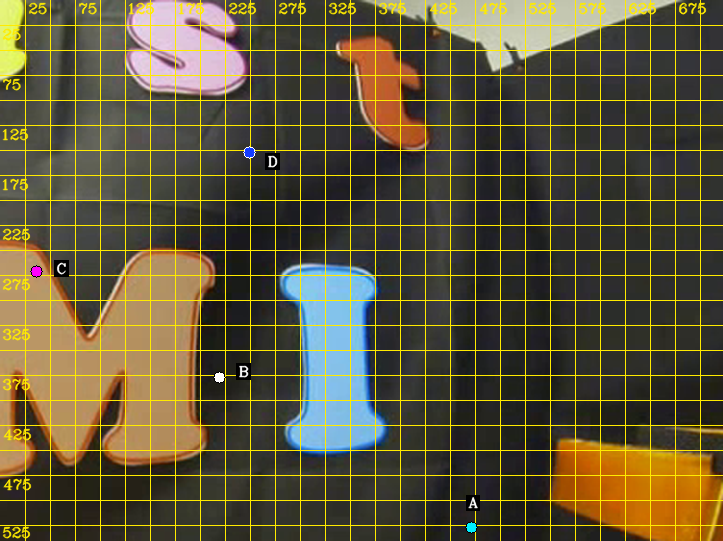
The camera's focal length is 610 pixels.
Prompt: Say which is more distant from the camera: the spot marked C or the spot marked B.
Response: the spot marked B

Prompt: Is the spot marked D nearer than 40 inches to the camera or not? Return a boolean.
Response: true

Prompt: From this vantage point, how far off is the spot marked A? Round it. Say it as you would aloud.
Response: thirty inches

